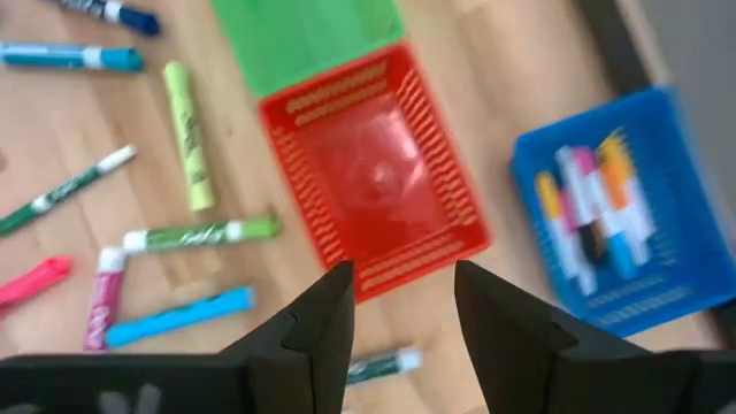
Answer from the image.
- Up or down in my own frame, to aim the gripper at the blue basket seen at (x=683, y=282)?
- For pointing at the blue basket seen at (x=683, y=282), the required vertical shift in the tool frame is down.
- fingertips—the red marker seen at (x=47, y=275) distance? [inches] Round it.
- Something like 13 in.
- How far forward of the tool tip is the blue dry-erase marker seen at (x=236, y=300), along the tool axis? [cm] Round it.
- About 15 cm along the axis.
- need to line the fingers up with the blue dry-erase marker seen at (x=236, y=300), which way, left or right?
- Confirmed: left.
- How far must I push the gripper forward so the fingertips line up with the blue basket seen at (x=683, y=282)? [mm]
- 139 mm more.
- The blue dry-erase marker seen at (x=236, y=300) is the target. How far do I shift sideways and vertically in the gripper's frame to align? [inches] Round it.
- It's 5 in to the left and 4 in down.
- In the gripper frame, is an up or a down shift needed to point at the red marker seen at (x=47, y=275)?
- In the gripper's frame, the vertical direction toward the red marker seen at (x=47, y=275) is down.
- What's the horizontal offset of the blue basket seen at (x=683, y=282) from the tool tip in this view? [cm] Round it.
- 22 cm to the right.
